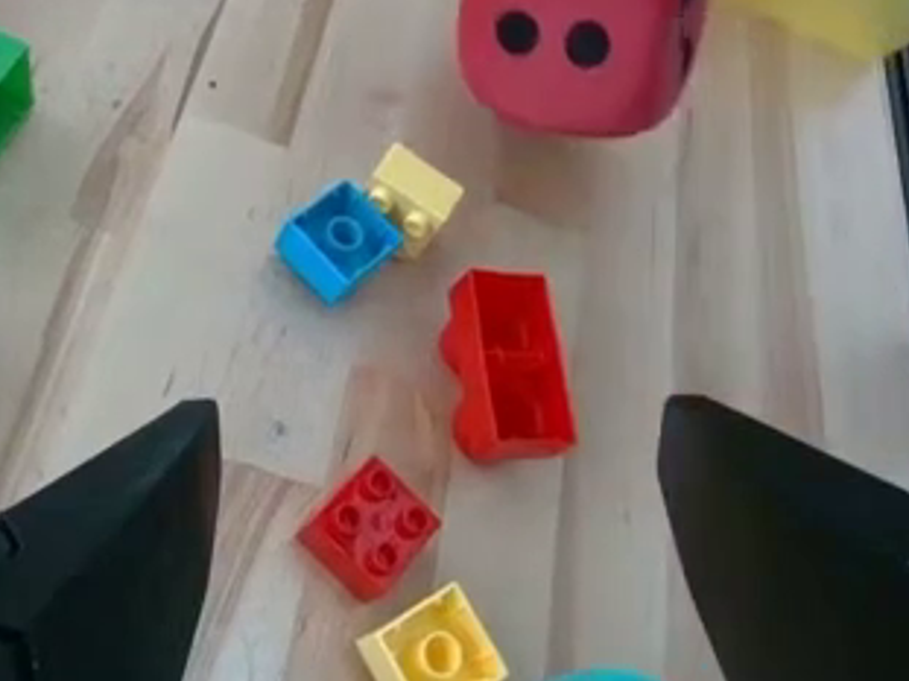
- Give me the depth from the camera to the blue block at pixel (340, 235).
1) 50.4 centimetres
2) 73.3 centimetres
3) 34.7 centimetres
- 3
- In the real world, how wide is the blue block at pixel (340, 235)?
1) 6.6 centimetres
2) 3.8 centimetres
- 2
